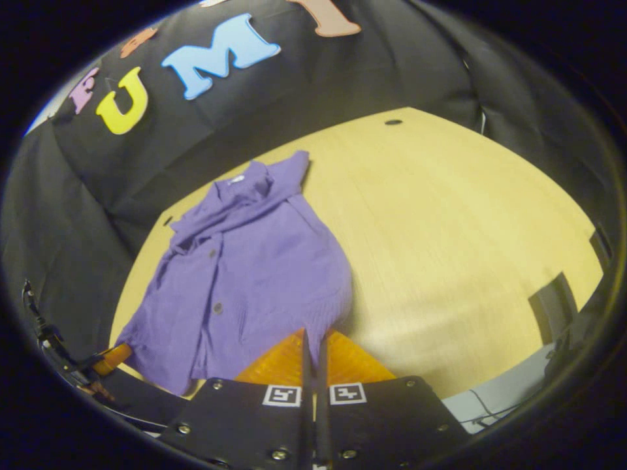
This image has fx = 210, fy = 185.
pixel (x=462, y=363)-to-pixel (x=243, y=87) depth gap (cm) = 34.5
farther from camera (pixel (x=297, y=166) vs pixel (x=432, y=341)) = pixel (x=297, y=166)
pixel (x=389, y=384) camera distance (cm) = 6.2
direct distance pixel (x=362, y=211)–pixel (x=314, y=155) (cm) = 29.4
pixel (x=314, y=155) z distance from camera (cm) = 51.4
